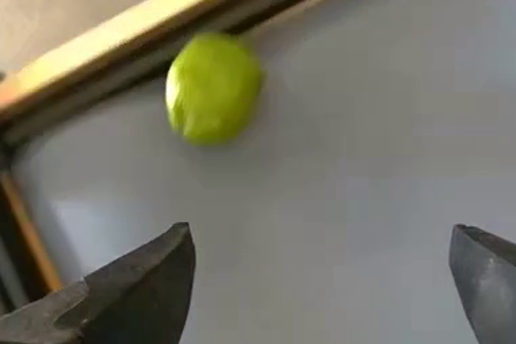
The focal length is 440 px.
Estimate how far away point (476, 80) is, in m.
0.229
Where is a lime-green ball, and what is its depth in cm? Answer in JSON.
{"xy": [214, 86], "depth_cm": 19.8}
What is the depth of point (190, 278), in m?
0.101
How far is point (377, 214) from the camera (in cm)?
23.0
